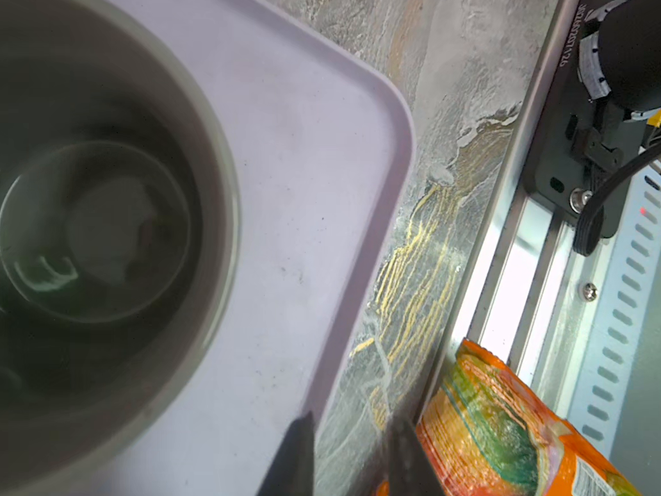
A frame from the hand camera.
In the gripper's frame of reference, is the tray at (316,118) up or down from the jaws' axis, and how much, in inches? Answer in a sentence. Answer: The TCP, moving up or down in gripper coordinates to center on the tray at (316,118), needs to go 1.0 inches up.
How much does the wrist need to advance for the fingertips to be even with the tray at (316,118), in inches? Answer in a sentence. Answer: Only counting the approach direction, the tray at (316,118) is forward of the fingertip plane by 5.3 inches.
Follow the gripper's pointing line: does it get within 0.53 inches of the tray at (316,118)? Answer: No
